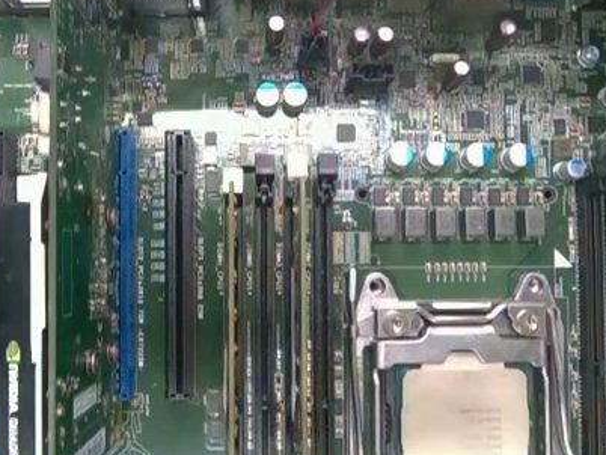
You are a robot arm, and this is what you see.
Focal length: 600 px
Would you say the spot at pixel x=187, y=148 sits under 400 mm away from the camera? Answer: Yes.
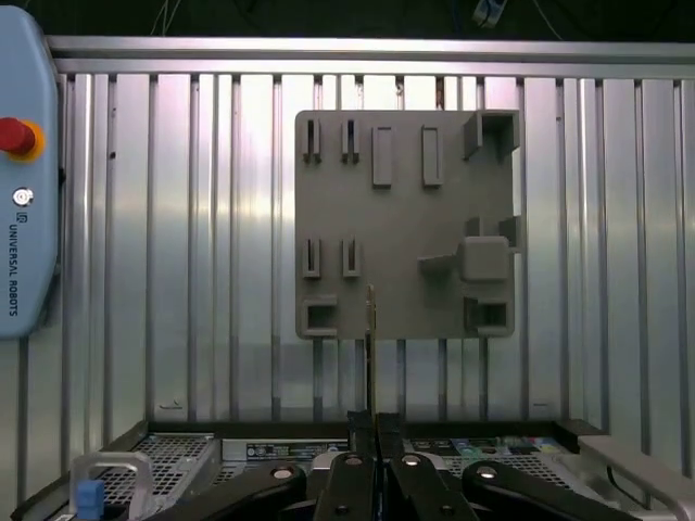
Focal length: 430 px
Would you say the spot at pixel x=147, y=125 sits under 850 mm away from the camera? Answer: Yes.
